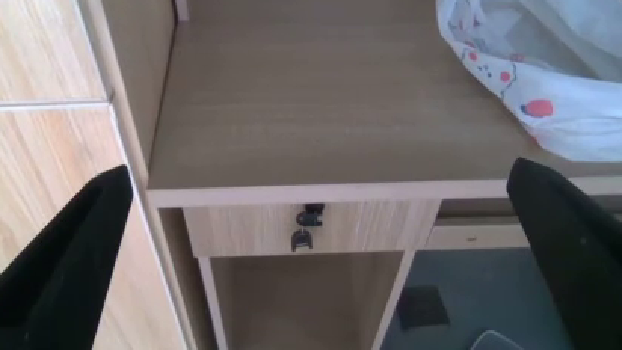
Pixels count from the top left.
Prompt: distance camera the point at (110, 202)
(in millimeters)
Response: About 115mm

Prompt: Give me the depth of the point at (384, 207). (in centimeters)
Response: About 57.0cm

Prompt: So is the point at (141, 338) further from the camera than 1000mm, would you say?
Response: No

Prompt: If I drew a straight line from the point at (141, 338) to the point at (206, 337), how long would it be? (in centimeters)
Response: About 14.3cm

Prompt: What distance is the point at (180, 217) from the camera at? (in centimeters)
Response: About 61.6cm

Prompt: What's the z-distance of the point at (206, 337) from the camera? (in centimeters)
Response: About 83.6cm

